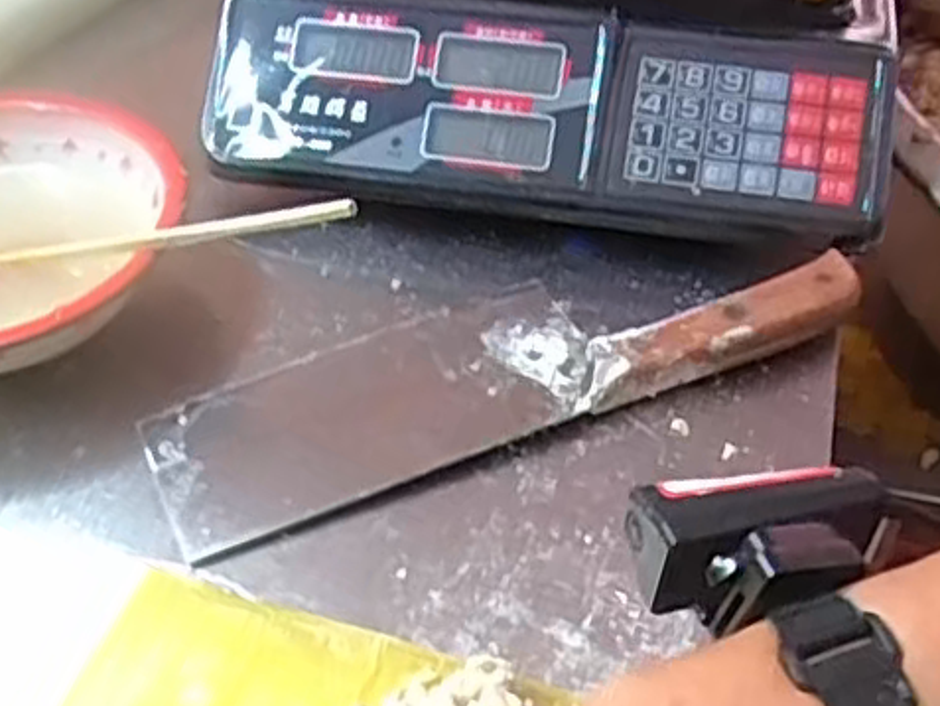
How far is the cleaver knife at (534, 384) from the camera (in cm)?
48.0
